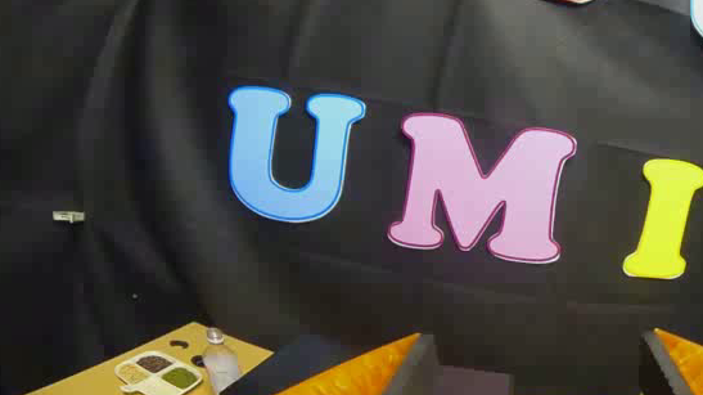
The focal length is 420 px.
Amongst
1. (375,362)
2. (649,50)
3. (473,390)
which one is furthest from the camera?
(649,50)

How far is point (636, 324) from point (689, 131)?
0.507m

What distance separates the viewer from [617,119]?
0.706 metres

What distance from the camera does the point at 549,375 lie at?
2.543 ft

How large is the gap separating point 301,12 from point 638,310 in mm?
1073

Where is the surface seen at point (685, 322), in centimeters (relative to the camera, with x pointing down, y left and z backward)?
(34.8, -69.0, -67.4)

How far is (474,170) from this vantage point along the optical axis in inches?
31.42

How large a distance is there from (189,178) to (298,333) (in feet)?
1.577

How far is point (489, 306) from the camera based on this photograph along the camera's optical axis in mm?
805

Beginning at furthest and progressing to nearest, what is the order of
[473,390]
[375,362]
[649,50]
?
[649,50], [473,390], [375,362]

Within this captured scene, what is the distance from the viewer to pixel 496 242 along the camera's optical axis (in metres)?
0.793

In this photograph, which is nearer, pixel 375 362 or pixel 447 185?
pixel 375 362

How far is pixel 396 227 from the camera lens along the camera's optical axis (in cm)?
85.2

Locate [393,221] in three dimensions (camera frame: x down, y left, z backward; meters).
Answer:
(0.056, -0.085, -0.855)

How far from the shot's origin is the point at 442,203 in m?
0.823

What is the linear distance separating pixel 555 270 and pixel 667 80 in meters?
0.536

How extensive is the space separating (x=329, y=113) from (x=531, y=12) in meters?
0.494

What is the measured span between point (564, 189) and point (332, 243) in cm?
49.9

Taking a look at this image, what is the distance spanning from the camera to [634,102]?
69.3cm

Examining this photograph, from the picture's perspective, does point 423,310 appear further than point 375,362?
Yes

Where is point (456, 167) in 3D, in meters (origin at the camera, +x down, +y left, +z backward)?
(-0.067, -0.207, -0.808)

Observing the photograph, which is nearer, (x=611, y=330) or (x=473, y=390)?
(x=473, y=390)

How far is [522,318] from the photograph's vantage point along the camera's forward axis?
78.6cm
